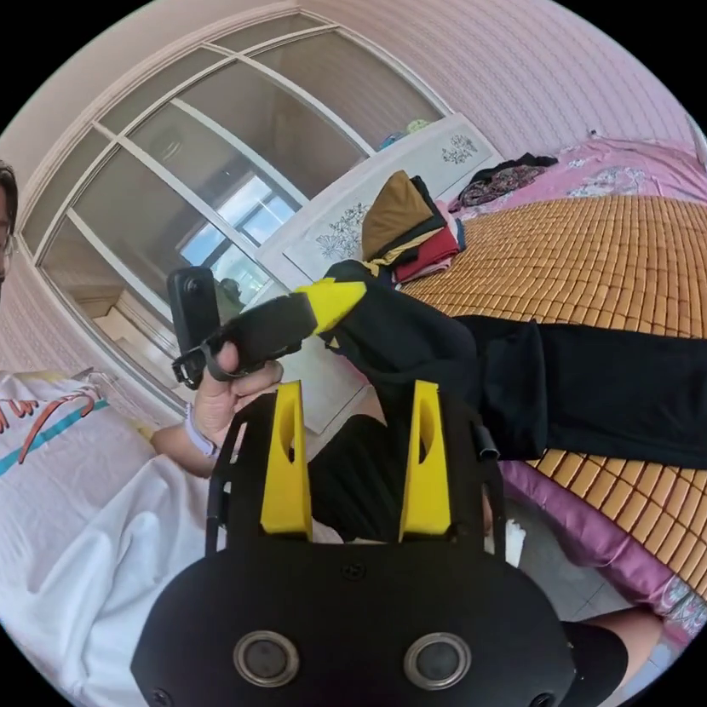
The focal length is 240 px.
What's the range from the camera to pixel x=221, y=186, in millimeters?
Roughly 1123mm from the viewpoint.
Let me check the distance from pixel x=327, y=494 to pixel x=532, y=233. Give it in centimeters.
Approximately 86.6cm.
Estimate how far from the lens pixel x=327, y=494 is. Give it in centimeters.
Close to 30.5cm.
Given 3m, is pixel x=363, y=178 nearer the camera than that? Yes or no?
yes
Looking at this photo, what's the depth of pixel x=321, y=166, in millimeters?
Its depth is about 1298mm.
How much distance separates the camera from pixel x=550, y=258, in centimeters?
The depth is 45.2cm.
